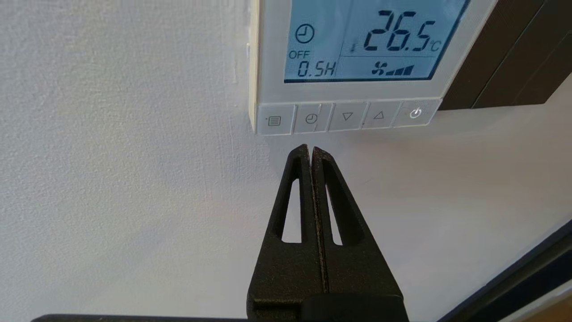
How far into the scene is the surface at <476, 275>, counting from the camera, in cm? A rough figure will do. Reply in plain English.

The depth of the surface at <476, 275> is 42 cm.

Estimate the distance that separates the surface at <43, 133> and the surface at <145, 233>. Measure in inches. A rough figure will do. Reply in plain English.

Going straight from the surface at <43, 133> to the surface at <145, 233> covers 3 in.

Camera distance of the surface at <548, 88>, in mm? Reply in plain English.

In camera coordinates, the surface at <548, 88> has a depth of 157 mm.

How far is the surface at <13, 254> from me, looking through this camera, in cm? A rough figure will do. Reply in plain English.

Relative to the camera, the surface at <13, 254> sits at a depth of 15 cm.

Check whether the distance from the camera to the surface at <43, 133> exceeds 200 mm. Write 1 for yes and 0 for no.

0

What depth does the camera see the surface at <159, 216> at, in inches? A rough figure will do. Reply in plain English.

From the lens, the surface at <159, 216> is about 6 in away.

